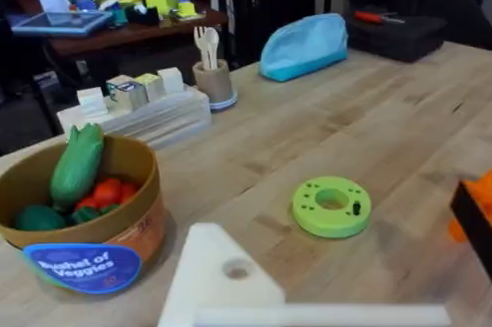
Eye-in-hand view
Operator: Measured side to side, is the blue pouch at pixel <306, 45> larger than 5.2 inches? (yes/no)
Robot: No
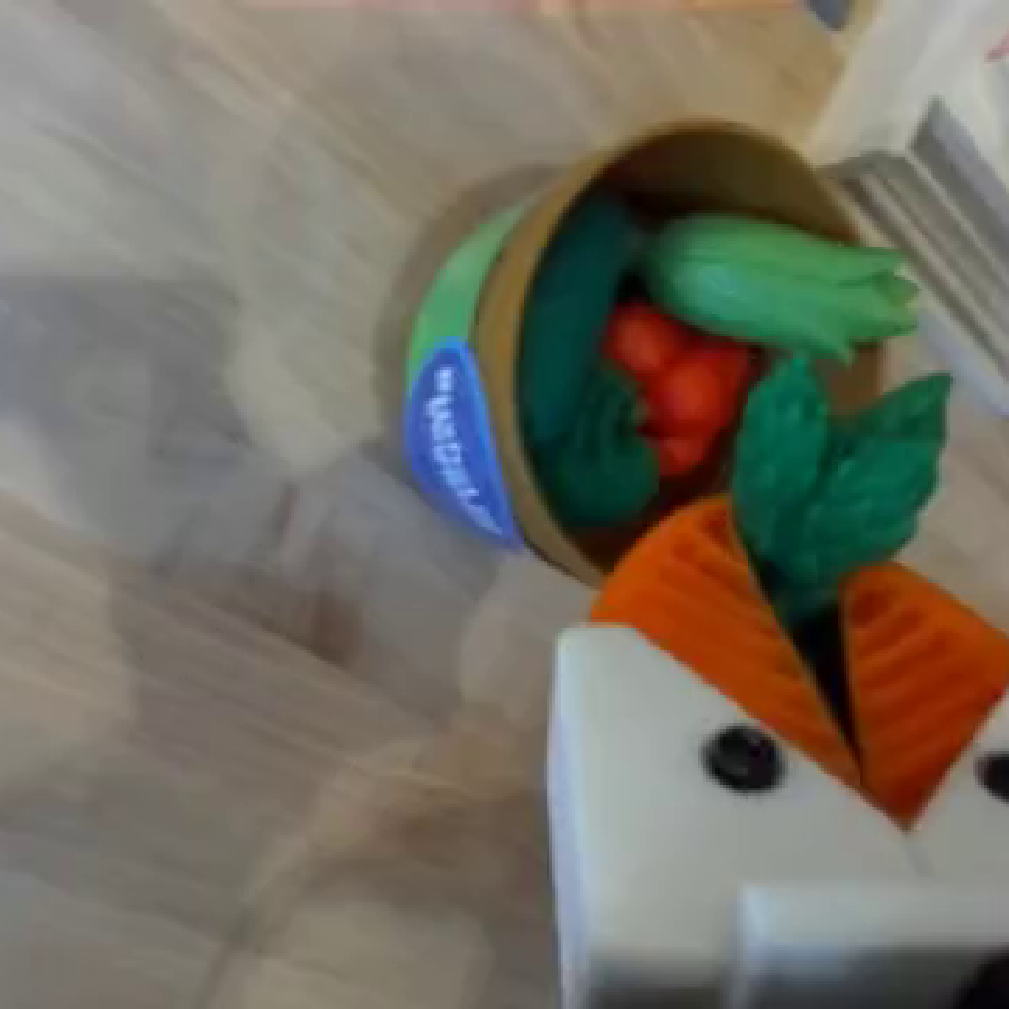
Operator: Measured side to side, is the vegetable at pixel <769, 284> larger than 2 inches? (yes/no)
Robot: No
